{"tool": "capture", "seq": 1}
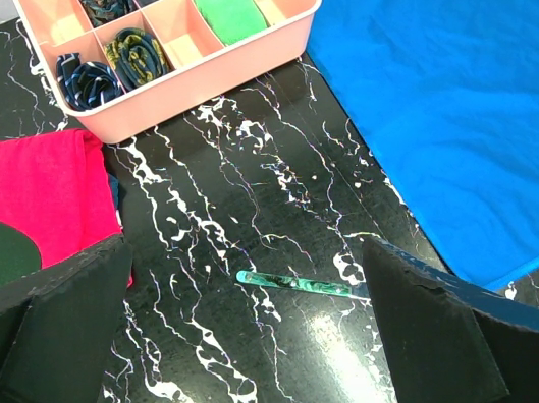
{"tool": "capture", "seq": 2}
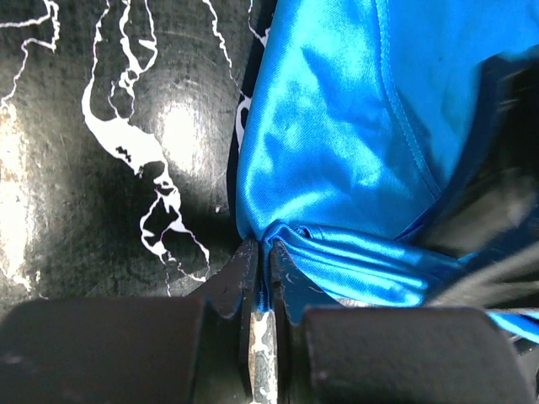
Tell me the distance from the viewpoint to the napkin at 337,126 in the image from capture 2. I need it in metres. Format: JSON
{"result_m": 0.154}
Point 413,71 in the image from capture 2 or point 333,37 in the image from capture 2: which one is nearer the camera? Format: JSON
{"result": "point 333,37 in the image from capture 2"}
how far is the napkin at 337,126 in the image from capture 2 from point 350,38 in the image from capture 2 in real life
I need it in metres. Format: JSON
{"result_m": 0.038}
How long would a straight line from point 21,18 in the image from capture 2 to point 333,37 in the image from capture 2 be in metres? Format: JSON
{"result_m": 0.111}
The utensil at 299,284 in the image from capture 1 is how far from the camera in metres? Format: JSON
{"result_m": 0.407}
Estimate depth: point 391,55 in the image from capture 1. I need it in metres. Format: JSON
{"result_m": 0.509}
